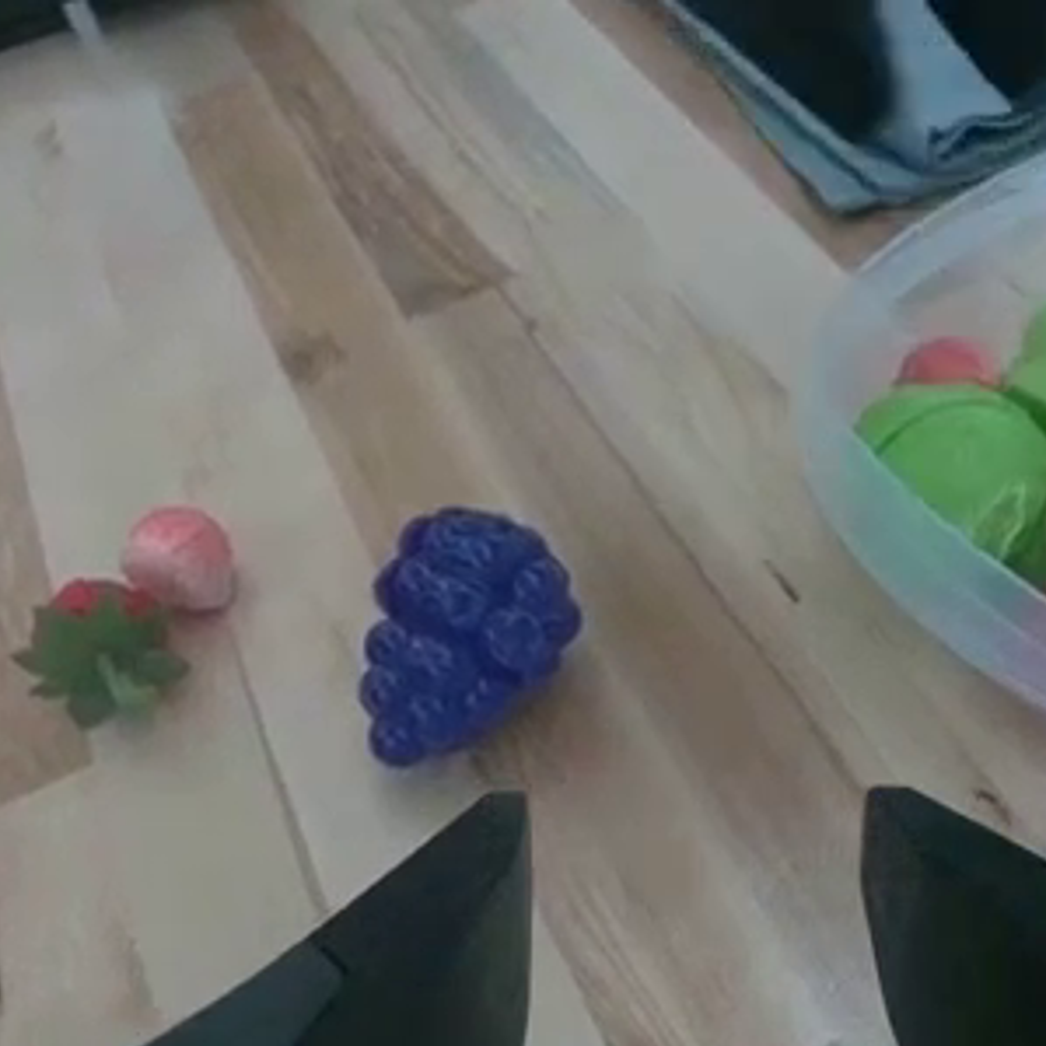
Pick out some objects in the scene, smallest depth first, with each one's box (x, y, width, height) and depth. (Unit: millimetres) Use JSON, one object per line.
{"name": "purple toy grapes", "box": [360, 507, 221, 259], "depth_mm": 255}
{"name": "red toy strawberry", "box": [14, 577, 175, 151], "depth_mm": 284}
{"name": "pink toy fruit", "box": [896, 336, 105, 52], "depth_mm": 296}
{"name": "pink toy fruit", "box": [119, 507, 115, 105], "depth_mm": 303}

